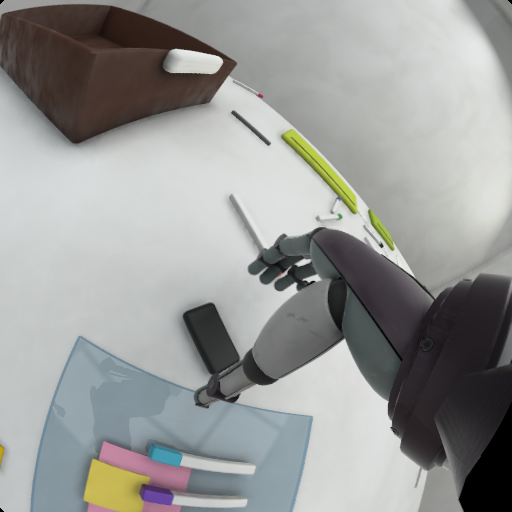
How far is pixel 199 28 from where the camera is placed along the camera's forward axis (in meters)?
0.835

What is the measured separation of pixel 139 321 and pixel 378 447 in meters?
0.492

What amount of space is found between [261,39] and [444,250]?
2073mm

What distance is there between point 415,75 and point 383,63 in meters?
0.209

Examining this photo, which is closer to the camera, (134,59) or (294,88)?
(134,59)

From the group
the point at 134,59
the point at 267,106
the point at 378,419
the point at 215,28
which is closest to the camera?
the point at 134,59

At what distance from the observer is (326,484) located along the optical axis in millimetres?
173

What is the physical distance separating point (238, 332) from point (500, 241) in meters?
2.319

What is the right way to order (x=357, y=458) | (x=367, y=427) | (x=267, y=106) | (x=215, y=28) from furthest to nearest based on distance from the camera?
(x=215, y=28) → (x=267, y=106) → (x=367, y=427) → (x=357, y=458)

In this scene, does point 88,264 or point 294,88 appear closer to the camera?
point 88,264

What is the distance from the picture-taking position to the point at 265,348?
91mm

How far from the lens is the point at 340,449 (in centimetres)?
21.9

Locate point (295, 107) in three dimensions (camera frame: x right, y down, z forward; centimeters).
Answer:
(24.7, -92.9, 111.7)

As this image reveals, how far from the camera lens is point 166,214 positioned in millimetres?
237

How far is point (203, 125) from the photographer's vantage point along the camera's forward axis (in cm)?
37.5

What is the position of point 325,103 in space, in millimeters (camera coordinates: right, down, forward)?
(422, -926, 1040)

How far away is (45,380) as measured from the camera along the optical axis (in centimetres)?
9.0

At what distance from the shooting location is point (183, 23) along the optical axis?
808 mm

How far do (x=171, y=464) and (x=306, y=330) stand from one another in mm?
164

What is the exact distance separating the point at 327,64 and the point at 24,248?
4.853 feet

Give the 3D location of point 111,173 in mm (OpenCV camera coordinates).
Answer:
(-176, -100, 209)

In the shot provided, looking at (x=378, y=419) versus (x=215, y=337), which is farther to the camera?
(x=378, y=419)

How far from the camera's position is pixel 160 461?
10.2 centimetres
